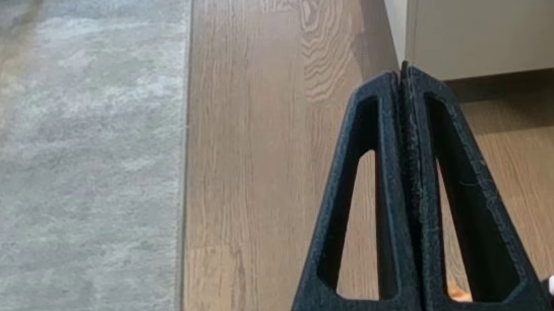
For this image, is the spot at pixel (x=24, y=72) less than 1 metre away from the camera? no
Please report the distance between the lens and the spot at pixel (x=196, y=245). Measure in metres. 1.30
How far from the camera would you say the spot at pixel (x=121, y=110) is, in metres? 1.50
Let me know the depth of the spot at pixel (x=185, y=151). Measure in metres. 1.42
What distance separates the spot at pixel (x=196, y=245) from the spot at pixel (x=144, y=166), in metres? 0.22
